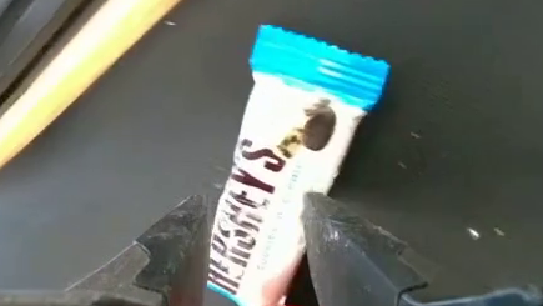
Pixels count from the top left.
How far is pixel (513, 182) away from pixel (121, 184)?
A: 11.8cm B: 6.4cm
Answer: A: 11.8cm
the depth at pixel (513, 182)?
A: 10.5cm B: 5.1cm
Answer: A: 10.5cm
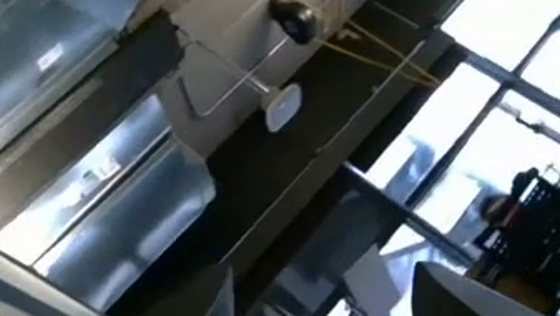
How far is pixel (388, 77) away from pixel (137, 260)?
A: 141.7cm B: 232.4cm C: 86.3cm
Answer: B: 232.4cm
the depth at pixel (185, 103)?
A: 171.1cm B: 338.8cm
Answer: B: 338.8cm
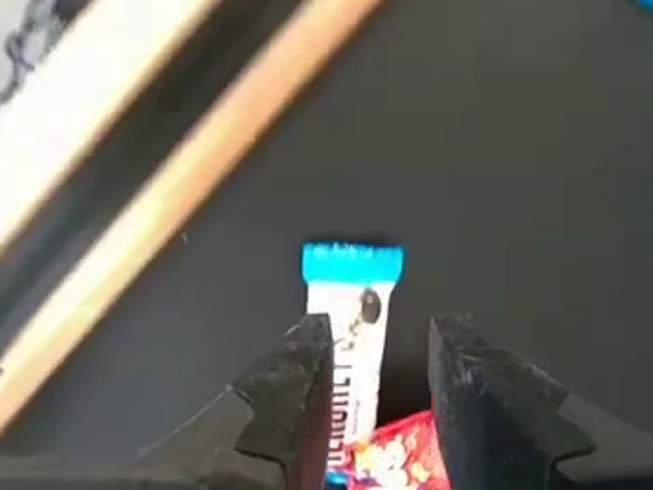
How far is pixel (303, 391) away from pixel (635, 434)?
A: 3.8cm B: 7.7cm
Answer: A: 3.8cm
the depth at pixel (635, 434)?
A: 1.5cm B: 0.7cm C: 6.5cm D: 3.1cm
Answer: C: 6.5cm
